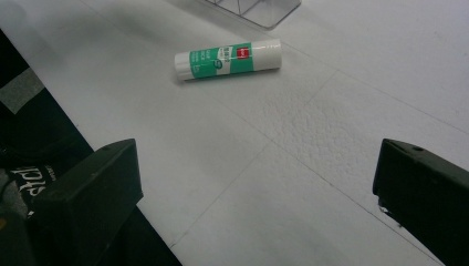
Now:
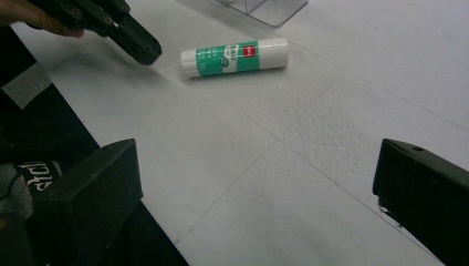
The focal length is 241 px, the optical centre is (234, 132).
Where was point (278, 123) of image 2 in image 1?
[272, 124]
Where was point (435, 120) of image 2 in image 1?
[427, 119]
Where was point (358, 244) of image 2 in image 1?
[354, 244]
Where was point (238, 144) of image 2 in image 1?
[233, 146]
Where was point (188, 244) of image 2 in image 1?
[184, 247]
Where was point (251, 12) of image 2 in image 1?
[244, 14]
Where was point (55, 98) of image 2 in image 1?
[48, 102]
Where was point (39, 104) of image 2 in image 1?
[32, 109]
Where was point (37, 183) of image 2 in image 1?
[29, 188]
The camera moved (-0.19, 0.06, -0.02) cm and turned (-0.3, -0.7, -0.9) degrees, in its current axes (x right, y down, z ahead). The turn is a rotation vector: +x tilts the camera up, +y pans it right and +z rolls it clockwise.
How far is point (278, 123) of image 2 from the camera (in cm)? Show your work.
In image 1: (272, 124)
Lens distortion: small
Without the rotation = (272, 124) rotated by (0.3, 0.7, 0.9) degrees = (275, 123)
Parallax in x = 275 - 278 = -3 px, too small to triangulate
Estimated depth ~ 19.9 cm
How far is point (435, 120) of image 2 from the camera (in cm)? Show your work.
In image 1: (427, 119)
Lens distortion: small
Without the rotation = (427, 119) rotated by (0.3, 0.7, 0.9) degrees = (432, 121)
Parallax in x = 432 - 435 = -3 px, too small to triangulate
Estimated depth ~ 17.8 cm
